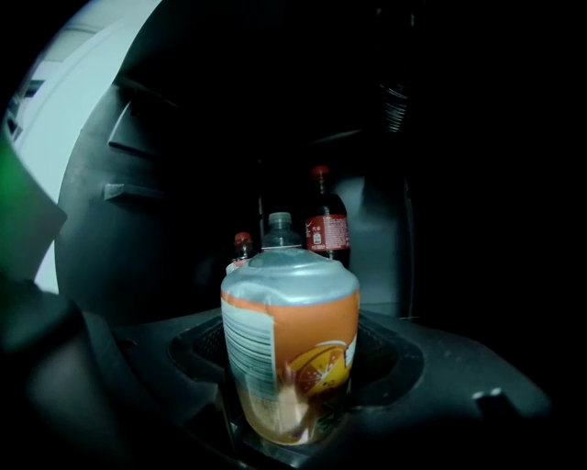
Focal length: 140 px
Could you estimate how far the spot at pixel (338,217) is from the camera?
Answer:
The depth is 181 mm.
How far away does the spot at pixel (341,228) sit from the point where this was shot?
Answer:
The spot at pixel (341,228) sits about 179 mm away.
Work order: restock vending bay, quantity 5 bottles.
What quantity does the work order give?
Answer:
5 bottles
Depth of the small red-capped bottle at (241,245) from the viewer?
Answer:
About 215 mm.
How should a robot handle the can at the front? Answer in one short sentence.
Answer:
Grip it gently around the sides so that the thin metal doesn't dent.
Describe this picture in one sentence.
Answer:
A drink can with an orange and silver design stands in front of several plastic bottles inside a dark compartment.
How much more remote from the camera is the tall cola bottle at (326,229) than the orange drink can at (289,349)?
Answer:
I'd say 133 mm.
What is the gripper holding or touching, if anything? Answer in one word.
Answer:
Unclear
